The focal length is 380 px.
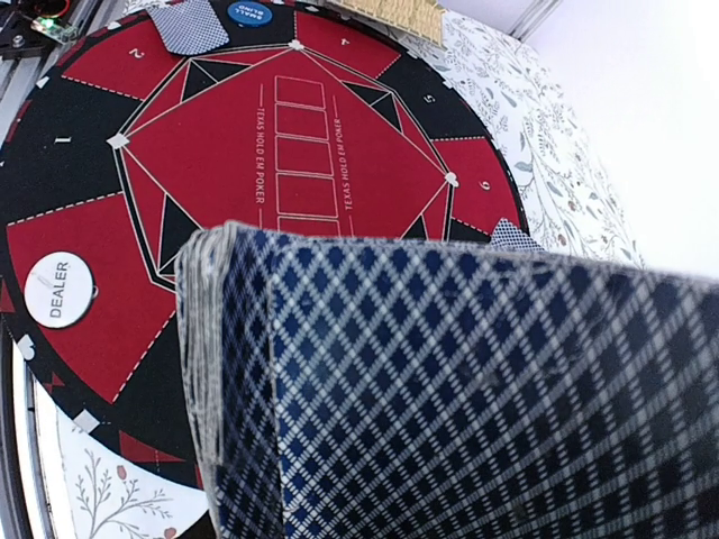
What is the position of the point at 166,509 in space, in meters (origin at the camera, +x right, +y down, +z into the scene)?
(-0.109, 0.135, 0.165)

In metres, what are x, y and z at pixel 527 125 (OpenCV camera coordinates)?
(0.229, -0.196, 0.470)

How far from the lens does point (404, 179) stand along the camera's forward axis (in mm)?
325

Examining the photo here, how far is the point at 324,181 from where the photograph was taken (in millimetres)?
288

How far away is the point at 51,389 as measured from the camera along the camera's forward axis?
0.522 feet

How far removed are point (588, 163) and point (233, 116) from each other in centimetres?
52.1

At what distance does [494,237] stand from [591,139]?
40.6cm

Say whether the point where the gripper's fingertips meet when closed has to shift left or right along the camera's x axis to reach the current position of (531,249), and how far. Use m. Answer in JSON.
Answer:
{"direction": "right", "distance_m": 0.163}

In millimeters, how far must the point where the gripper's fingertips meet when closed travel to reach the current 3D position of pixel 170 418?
146

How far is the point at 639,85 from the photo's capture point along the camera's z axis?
45.9 cm

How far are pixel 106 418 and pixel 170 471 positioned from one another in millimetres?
46

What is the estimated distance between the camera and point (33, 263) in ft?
0.578

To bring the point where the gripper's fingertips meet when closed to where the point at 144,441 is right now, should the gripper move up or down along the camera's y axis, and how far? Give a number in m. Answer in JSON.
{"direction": "down", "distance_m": 0.045}

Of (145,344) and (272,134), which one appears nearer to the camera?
(145,344)

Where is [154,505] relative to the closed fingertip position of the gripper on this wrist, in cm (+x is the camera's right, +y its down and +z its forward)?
(-11.7, 8.1, 6.9)

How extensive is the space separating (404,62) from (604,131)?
1.276 feet

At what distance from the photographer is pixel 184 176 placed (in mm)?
242

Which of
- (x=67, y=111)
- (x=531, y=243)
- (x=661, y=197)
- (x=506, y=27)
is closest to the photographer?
(x=67, y=111)

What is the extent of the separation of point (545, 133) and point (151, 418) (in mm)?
565

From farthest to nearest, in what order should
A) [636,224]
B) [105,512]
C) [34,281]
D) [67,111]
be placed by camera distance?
1. [636,224]
2. [67,111]
3. [34,281]
4. [105,512]

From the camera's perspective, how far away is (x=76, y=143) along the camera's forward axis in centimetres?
21.4

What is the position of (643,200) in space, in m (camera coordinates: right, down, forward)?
(0.446, -0.105, 0.487)

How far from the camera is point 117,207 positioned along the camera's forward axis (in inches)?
8.42

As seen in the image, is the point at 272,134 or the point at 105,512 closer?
the point at 105,512

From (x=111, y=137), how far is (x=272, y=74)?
0.506ft

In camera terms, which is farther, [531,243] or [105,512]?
[531,243]

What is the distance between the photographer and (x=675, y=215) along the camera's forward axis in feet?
1.438
